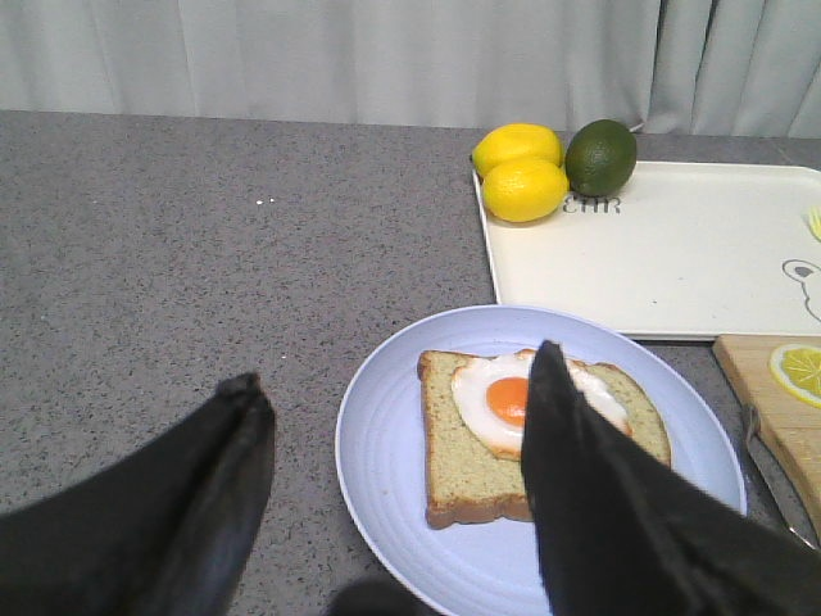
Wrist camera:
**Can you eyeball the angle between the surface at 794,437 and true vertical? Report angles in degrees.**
89°

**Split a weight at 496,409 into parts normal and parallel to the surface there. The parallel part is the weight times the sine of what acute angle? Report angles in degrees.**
13°

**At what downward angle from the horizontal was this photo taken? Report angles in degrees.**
41°

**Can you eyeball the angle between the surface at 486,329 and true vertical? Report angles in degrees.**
49°

